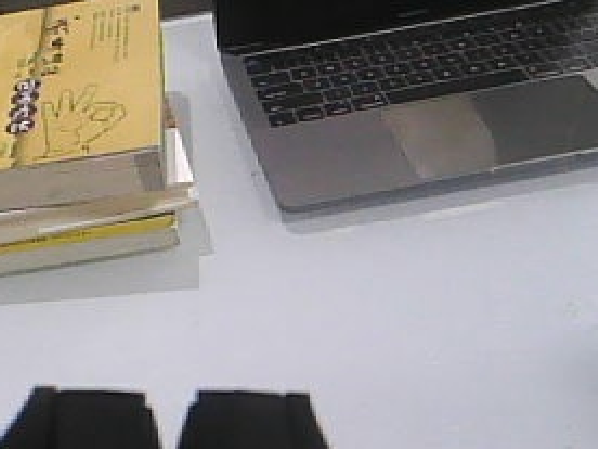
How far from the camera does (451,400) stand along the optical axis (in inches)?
20.03

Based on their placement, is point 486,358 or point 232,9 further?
point 232,9

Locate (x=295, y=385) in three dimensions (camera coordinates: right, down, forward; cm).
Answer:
(-0.2, 7.8, 52.1)

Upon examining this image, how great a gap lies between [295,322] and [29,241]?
0.16m

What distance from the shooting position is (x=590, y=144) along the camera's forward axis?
66.2 cm

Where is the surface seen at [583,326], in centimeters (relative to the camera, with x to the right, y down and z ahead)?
(13.8, 5.0, 54.6)

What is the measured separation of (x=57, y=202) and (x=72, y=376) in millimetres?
109

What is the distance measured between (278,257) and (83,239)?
0.367 ft

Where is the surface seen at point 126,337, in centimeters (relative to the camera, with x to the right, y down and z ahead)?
(-9.1, 6.0, 55.4)

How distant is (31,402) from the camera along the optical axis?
0.11m

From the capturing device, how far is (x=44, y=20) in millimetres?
721

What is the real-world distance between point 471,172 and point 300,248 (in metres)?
0.12

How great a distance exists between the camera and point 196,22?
2.807ft

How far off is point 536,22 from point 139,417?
28.63 inches

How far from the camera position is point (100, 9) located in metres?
0.73

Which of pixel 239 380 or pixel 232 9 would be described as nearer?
pixel 239 380

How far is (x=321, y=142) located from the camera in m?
0.68

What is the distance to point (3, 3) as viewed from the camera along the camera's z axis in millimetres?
1106

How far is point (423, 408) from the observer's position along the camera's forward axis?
1.659 ft

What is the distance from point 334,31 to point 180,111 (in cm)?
13.8
